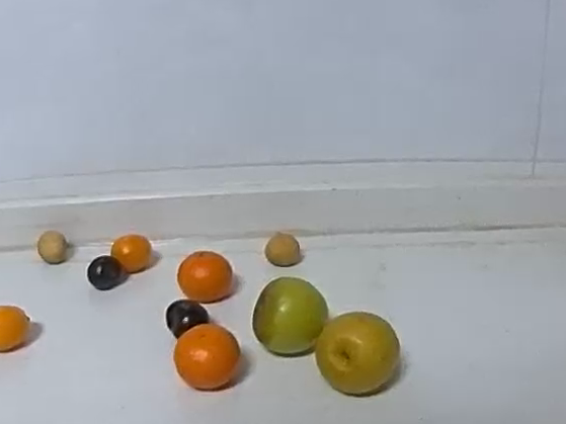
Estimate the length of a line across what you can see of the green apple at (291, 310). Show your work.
Real size ≈ 5.1 cm
Opposite edges: (271, 353), (306, 280)
Apparent size = sqrt((306 - 271)^2 + (353 - 280)^2) = 81 px
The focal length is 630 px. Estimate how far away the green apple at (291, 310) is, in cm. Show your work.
Distance from the camera = focal length * real size / apparent size = 630 * 5.1 / 81 = 39.7 cm
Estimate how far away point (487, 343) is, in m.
0.400
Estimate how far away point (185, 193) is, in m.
0.540
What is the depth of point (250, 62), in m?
0.497
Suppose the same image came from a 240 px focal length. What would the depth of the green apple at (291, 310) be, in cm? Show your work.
Distance from the camera = focal length * real size / apparent size = 240 * 5.1 / 81 = 15.1 cm
